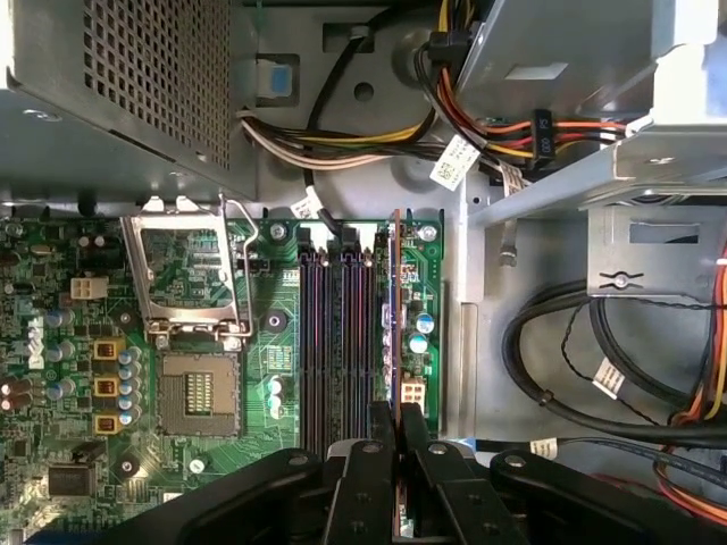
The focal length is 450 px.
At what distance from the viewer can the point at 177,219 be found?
0.194 meters

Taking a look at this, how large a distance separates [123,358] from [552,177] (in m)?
0.203

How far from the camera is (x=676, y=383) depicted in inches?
8.85

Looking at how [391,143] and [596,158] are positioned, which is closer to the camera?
[596,158]

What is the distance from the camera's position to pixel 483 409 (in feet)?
0.766

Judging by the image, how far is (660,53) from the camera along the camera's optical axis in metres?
0.068

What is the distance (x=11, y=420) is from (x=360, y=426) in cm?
17.8

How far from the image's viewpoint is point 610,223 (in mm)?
171

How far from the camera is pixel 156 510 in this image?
0.279 ft

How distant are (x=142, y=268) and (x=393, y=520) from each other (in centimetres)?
16.8

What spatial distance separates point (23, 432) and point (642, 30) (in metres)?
0.311

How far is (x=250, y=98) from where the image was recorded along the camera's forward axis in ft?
0.704

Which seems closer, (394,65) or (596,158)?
(596,158)

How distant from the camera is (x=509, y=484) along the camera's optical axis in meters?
0.103

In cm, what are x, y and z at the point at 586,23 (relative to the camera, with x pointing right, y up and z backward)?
(6.2, 7.1, -12.4)

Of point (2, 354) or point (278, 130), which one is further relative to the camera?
point (2, 354)

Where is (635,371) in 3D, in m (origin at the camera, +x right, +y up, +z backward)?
(0.117, -0.041, -0.192)
